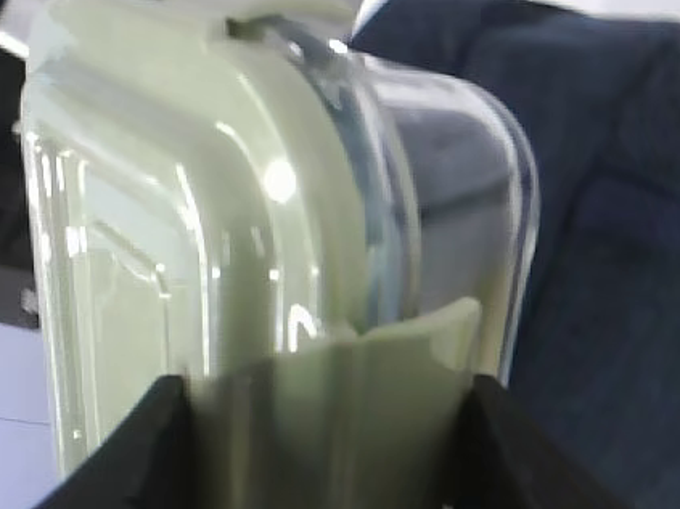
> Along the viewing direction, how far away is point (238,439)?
About 9.6 centimetres from the camera.
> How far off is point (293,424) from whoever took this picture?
Approximately 9.2 centimetres.
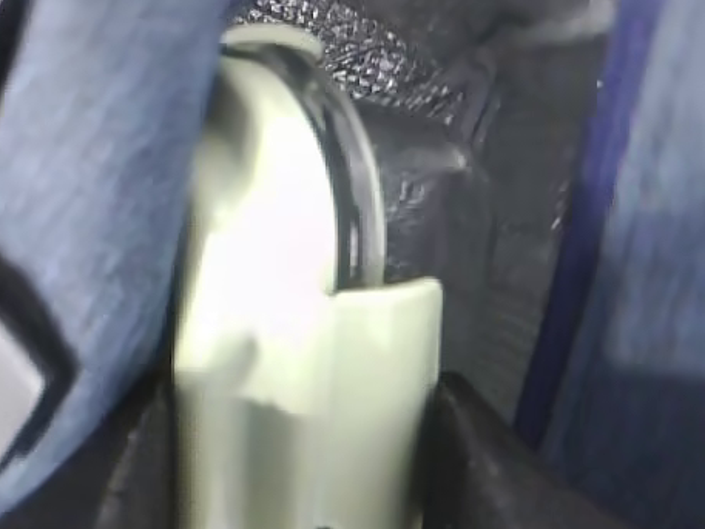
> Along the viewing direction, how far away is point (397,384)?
About 9.8 centimetres from the camera.
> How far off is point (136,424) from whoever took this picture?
Approximately 9.6 centimetres.
